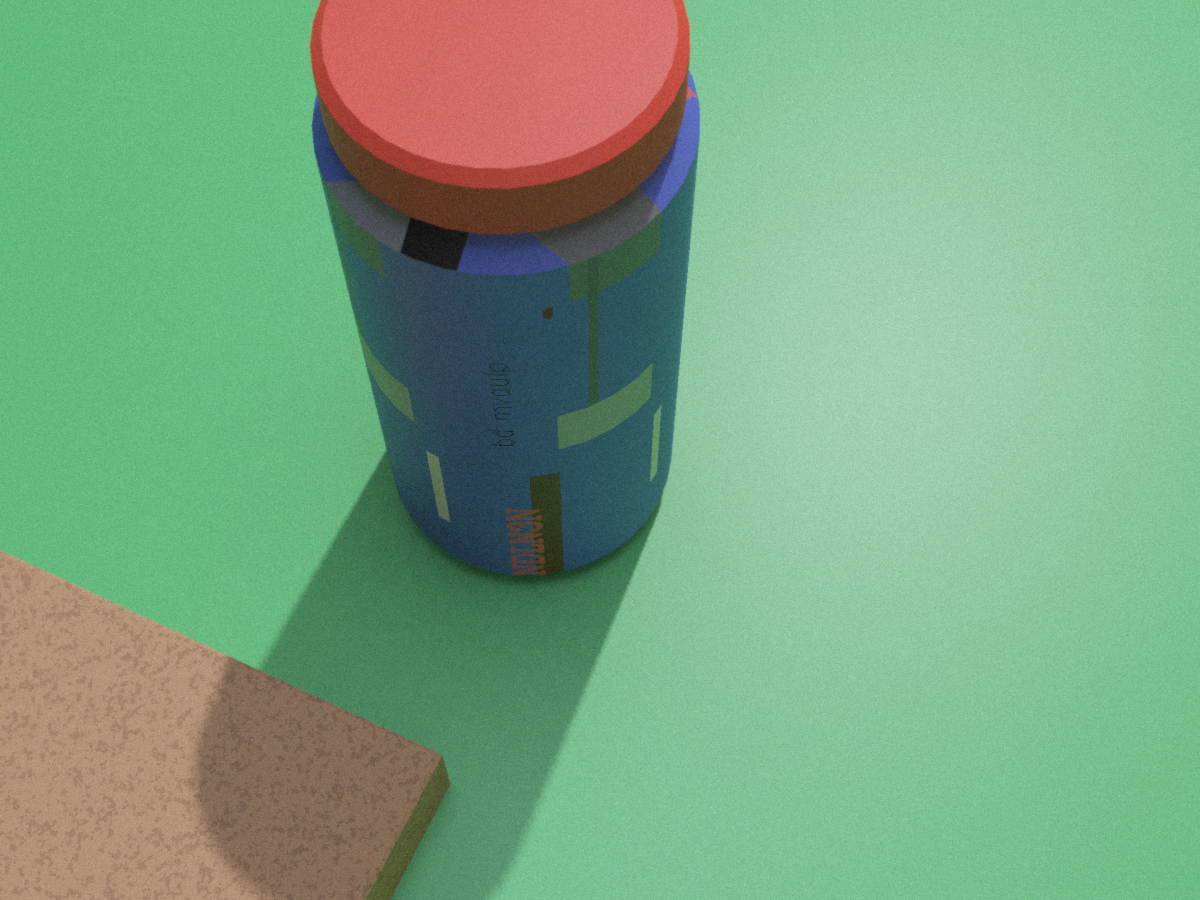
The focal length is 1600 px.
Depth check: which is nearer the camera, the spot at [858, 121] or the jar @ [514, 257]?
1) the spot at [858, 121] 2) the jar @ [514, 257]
2)

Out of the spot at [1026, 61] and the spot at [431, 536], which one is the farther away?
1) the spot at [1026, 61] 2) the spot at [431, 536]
1)

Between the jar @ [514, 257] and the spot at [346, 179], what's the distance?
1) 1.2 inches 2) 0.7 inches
1)

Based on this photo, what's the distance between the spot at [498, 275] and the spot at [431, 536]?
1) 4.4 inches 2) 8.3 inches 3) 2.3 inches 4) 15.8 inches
1)

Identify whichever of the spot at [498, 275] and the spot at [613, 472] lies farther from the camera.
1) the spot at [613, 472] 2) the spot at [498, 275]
1)

